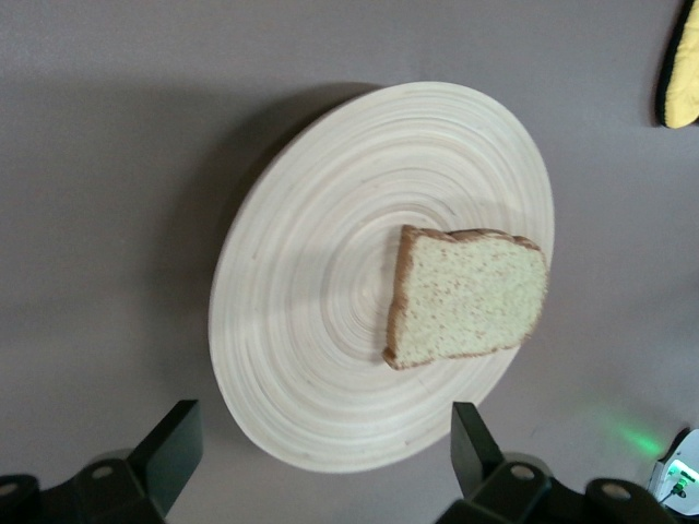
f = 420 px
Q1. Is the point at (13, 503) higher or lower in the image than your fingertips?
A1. The point at (13, 503) is lower in the image.

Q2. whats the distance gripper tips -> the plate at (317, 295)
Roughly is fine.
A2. Estimated at 0.14m.

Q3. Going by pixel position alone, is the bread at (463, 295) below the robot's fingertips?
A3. No.

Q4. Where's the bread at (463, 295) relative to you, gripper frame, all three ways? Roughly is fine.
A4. 0.10m right, 0.02m up and 0.19m forward in the hand's frame.

